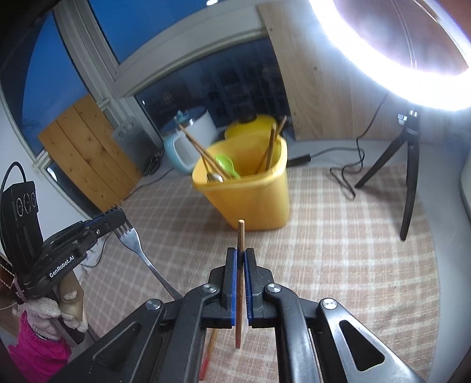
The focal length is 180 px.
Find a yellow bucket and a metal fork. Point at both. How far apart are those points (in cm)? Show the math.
Yellow bucket: pixel (255, 198), depth ≈ 25.6 cm
Metal fork: pixel (126, 233), depth ≈ 18.4 cm
Gap across the image ≈ 16.2 cm
Depth gap = 25.6 − 18.4 = 7.2 cm
Distance = √(gap across the image² + depth gap²) = √(16.2² + 7.2²) = 17.7 cm
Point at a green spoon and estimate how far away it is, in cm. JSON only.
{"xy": [223, 160], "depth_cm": 32.4}
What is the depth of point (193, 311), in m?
0.063
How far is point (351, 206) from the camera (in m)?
0.296
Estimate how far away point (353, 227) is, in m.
0.272
